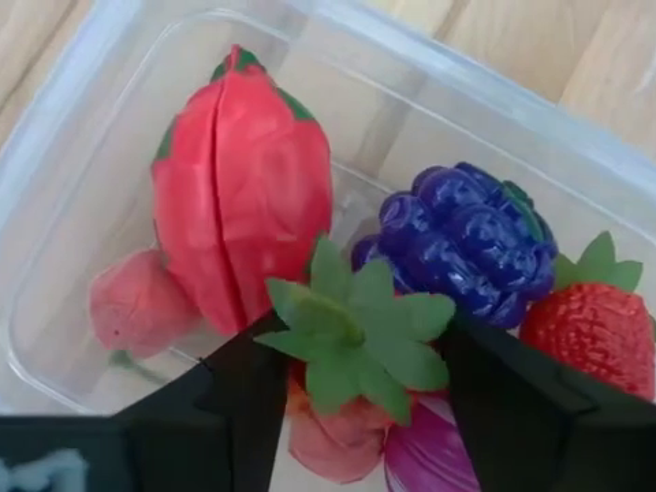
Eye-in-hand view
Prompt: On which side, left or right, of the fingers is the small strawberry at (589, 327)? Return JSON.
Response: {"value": "right"}

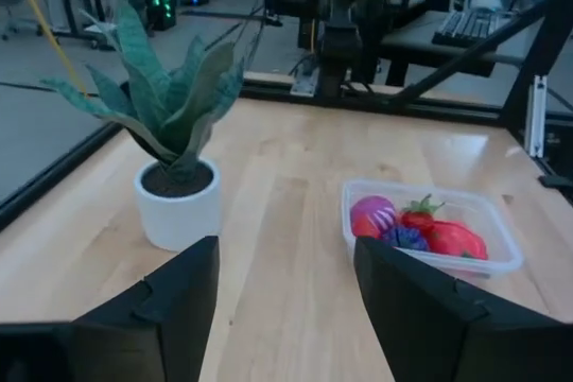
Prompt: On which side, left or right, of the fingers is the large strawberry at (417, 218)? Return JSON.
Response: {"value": "right"}

